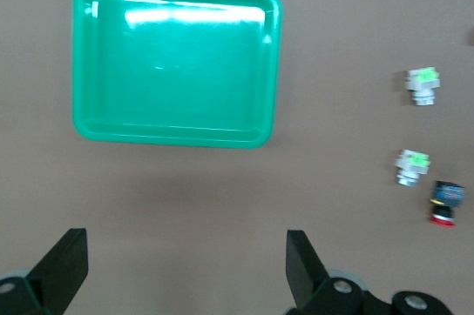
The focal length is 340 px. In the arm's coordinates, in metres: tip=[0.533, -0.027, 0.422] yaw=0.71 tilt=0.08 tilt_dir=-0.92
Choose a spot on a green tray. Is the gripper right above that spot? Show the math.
Green tray: at (176, 57)
Going straight down, the gripper lands at: (204, 104)
Error right in the picture ≈ -0.046 m
Error up in the picture ≈ 0.082 m
Picture right, in the arm's axes = (cos(yaw), sin(yaw)) = (cos(0.71), sin(0.71)) = (0.758, 0.652)
Picture up, in the arm's axes = (-sin(yaw), cos(yaw)) = (-0.652, 0.758)
Move = error right * picture right + error up * picture up = -0.046 * (0.758, 0.652) + 0.082 * (-0.652, 0.758) = (-0.088, 0.032) m
New position = tip + move = (0.533, -0.027) + (-0.088, 0.032) = (0.445, 0.005) m
Length of the move = sqrt((-0.088)^2 + 0.032^2) = 0.094 m
Lined up (within 0.02 m)? 0.094 >= 0.02, so no
